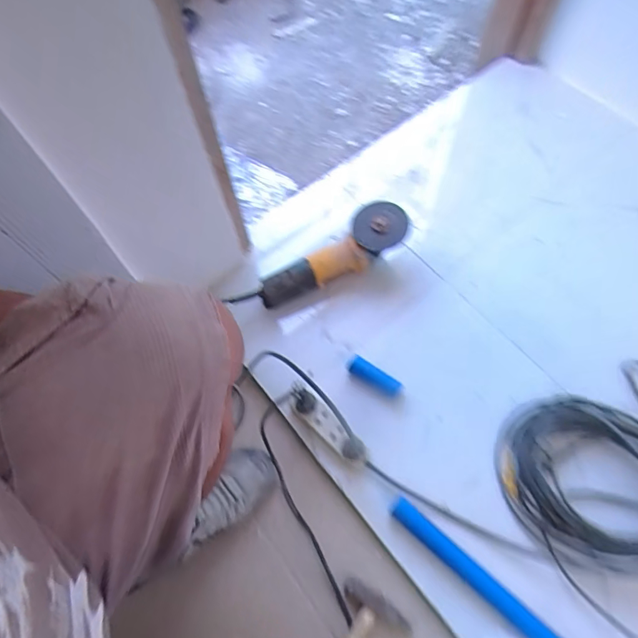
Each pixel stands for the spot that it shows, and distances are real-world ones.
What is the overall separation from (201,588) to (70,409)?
46.8 centimetres

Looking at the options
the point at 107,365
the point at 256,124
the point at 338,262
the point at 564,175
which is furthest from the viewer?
the point at 256,124

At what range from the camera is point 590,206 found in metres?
0.898

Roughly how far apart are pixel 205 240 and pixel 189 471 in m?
0.504

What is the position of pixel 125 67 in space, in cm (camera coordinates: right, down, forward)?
(-21.9, -28.5, 49.9)

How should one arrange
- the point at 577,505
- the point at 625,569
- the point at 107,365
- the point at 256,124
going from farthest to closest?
the point at 256,124 → the point at 577,505 → the point at 625,569 → the point at 107,365

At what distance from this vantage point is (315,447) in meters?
0.701

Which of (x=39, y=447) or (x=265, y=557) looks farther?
(x=265, y=557)

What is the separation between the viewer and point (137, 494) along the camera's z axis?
12.02 inches

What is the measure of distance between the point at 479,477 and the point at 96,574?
0.548 meters

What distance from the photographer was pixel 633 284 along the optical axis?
0.812m

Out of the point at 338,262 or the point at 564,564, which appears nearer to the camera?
the point at 564,564

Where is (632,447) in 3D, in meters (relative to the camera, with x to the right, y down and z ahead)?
(0.470, 0.192, 0.659)

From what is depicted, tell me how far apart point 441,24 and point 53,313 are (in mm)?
1554

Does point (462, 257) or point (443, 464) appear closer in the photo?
point (443, 464)

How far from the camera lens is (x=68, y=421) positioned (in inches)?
11.43

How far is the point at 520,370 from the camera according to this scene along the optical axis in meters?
0.711

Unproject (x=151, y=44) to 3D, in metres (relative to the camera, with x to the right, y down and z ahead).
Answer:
(-0.177, -0.290, 0.465)

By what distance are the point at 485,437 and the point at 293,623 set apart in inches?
15.34

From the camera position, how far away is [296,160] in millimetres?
1137

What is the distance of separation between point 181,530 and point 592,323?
0.763 m

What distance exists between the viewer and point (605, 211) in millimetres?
891

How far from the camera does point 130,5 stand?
43.8 centimetres
